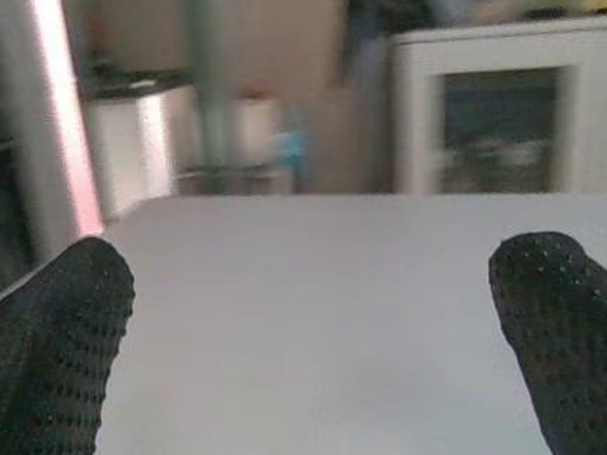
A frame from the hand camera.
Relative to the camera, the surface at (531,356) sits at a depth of 0.092 metres.
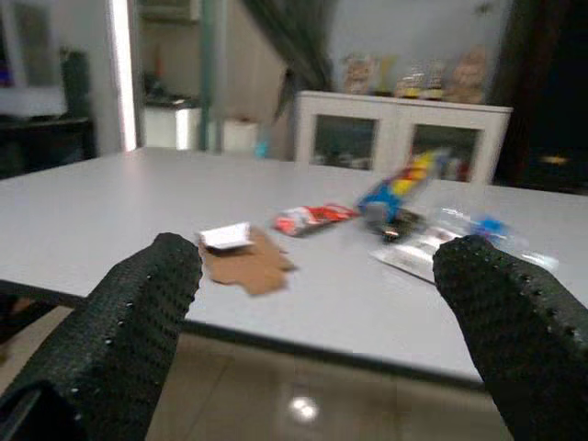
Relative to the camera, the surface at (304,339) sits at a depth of 0.287 metres.
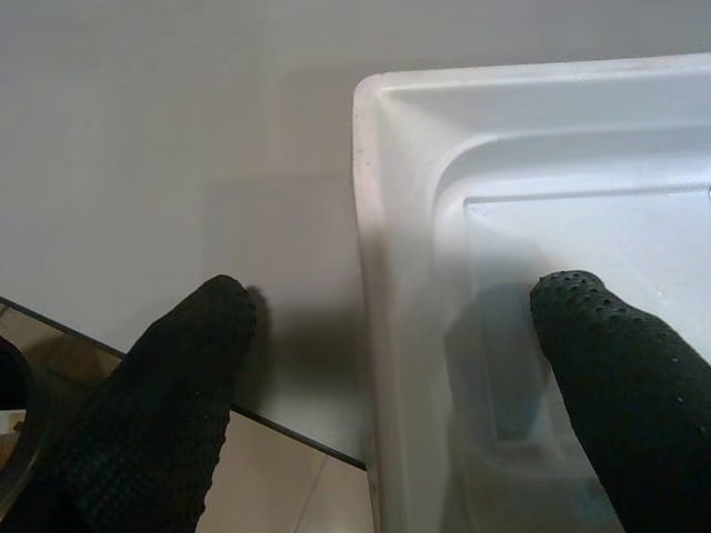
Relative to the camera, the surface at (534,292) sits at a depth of 0.104 metres.
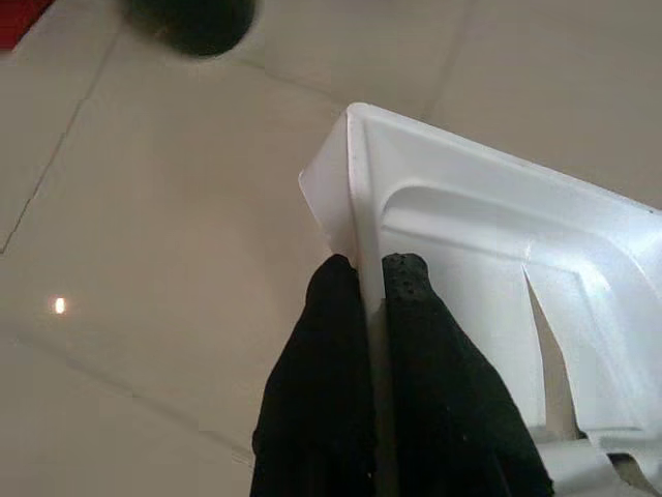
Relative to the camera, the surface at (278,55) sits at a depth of 0.758 metres.
